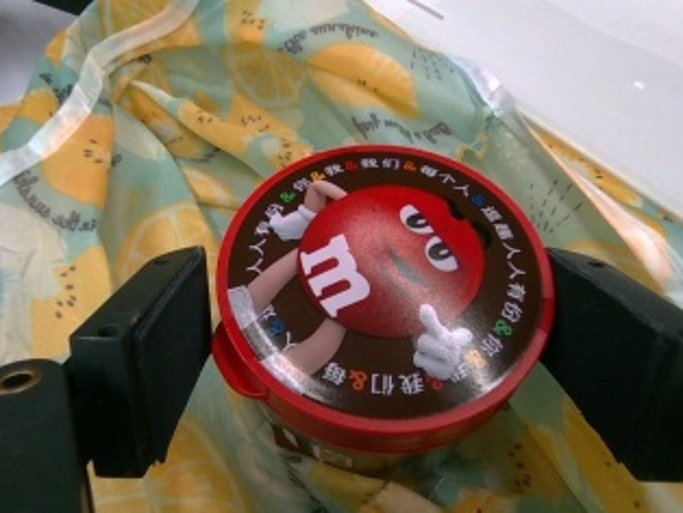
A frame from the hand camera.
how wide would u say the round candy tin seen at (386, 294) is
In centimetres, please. Edge to edge, the round candy tin seen at (386, 294) spans 5.2 centimetres.
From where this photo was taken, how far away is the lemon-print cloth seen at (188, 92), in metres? Along the camera's viewing axis, the lemon-print cloth seen at (188, 92) is 0.186 metres out.
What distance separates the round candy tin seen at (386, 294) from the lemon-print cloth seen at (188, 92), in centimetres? The straight-line distance between the round candy tin seen at (386, 294) and the lemon-print cloth seen at (188, 92) is 14.9 centimetres.
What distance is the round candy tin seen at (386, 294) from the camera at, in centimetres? In this image, the depth of the round candy tin seen at (386, 294) is roughly 7.3 centimetres.
